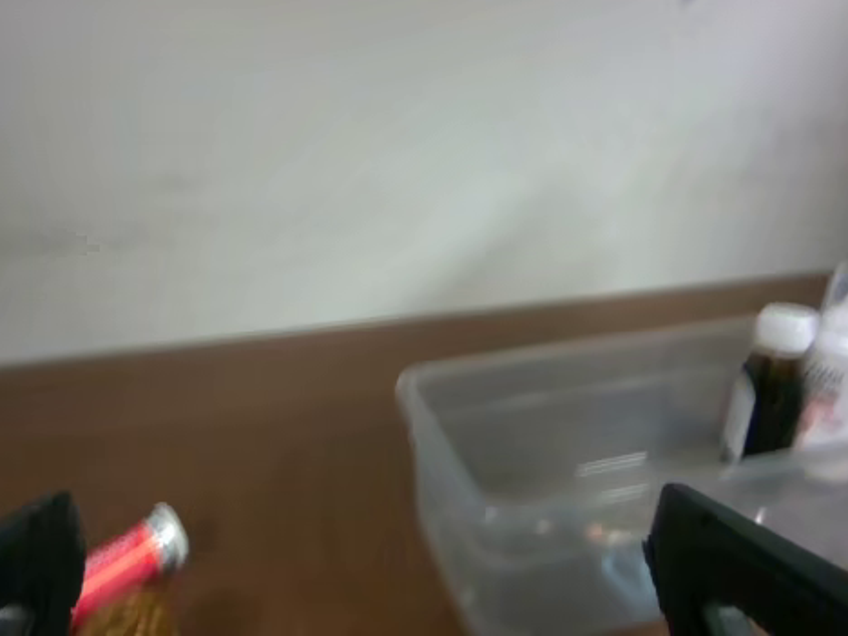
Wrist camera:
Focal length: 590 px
| the container located at 557,428 horizontal offset from tool tip (cm) | right: 12 |
| the bottle located at 765,406 horizontal offset from tool tip (cm) | right: 25 |
| end effector to the bottle located at 765,406 axial (cm) | 24 |
